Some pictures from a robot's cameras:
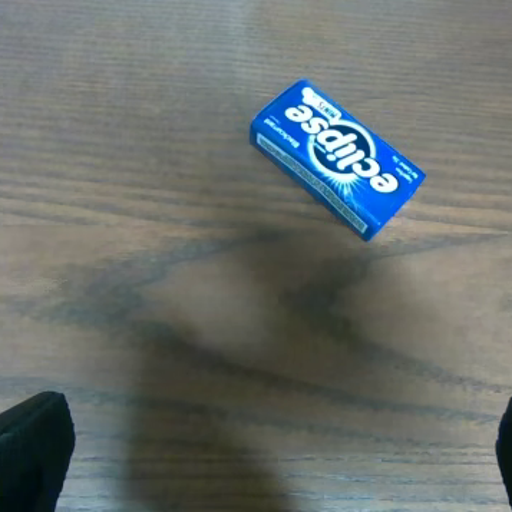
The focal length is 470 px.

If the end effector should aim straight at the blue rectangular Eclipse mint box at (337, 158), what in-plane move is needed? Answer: Right: 2.5 cm; up: 1.9 cm.
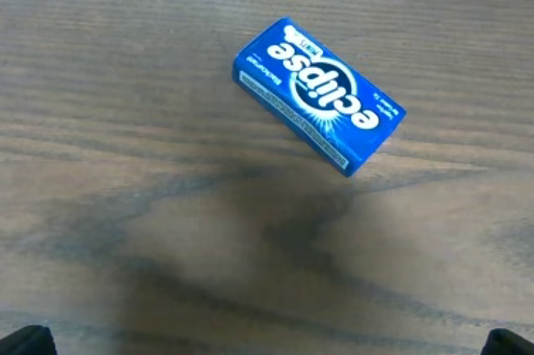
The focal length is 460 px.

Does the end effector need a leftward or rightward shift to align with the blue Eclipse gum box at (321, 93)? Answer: Right.
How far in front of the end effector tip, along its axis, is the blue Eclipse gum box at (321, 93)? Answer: 13.6 cm.
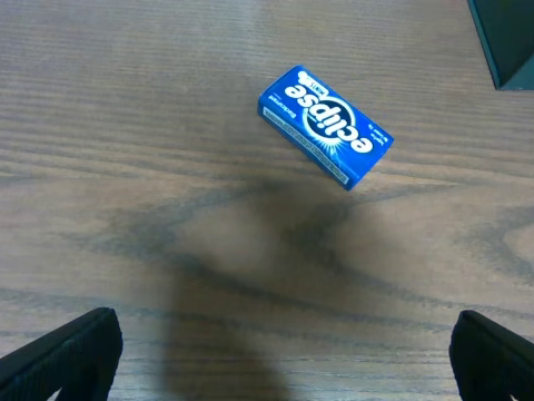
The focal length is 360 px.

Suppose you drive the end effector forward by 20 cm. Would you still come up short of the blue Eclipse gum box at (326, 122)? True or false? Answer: False.
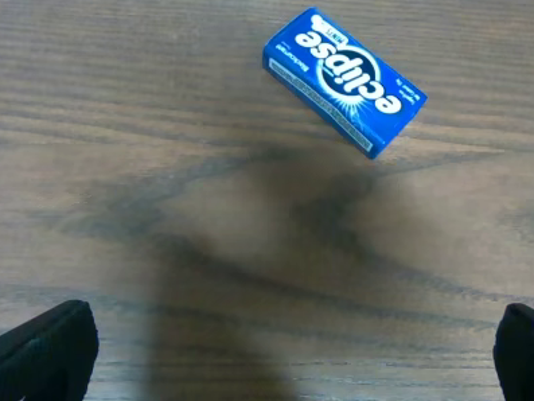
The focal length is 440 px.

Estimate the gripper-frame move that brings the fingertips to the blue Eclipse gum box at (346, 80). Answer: Right: 2.6 cm; up: 2.0 cm; forward: 13.6 cm.
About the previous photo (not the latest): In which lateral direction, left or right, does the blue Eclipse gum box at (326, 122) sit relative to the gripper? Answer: Right.
